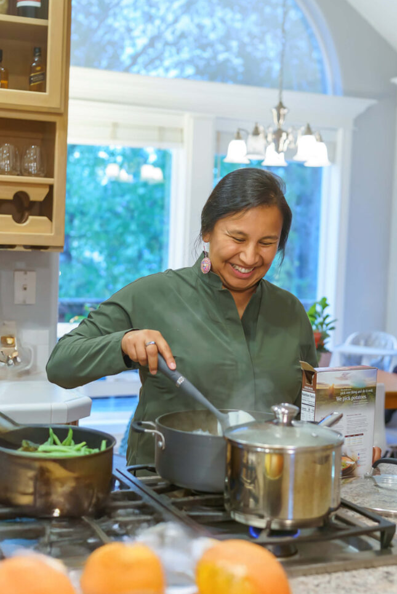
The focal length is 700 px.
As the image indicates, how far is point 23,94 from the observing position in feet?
8.22

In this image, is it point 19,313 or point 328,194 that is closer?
point 19,313

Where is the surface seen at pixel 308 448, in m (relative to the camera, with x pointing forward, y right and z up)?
(0.90, 0.14, -0.20)

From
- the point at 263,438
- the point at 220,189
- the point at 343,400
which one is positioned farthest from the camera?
the point at 220,189

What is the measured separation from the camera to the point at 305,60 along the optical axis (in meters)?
5.62

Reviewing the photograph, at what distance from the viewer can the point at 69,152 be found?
504cm

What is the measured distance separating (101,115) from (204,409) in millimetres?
4050

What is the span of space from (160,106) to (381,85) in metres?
1.97

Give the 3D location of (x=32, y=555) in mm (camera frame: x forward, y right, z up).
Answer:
(664, -158, -246)

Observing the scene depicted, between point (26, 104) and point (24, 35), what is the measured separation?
12.6 inches

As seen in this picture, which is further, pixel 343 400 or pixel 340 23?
pixel 340 23

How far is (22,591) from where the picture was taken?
607 millimetres

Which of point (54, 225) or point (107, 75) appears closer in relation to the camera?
point (54, 225)

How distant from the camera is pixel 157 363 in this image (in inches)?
49.8

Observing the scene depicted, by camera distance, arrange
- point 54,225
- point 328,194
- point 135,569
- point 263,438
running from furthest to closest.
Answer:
point 328,194
point 54,225
point 263,438
point 135,569

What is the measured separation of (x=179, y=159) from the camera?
5.28 meters

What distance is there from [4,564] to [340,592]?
1.40ft

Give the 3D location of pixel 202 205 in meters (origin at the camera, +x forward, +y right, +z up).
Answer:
(5.23, 0.03, 0.69)

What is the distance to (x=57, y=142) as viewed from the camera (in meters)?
2.59

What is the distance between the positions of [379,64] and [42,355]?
4137 mm

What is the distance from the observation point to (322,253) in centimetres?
581

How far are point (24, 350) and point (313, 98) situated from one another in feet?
11.6

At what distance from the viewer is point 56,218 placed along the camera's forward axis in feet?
8.60
